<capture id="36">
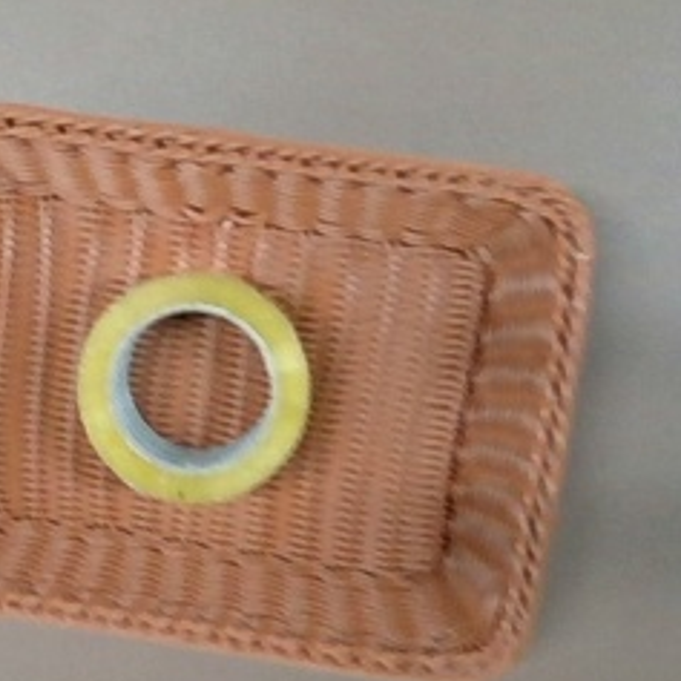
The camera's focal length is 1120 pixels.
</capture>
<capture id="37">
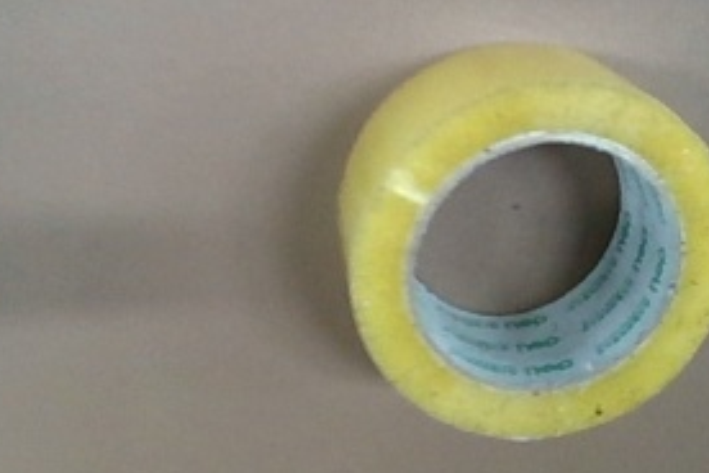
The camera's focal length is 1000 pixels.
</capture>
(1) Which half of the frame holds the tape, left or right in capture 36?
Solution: left
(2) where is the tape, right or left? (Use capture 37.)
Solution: right
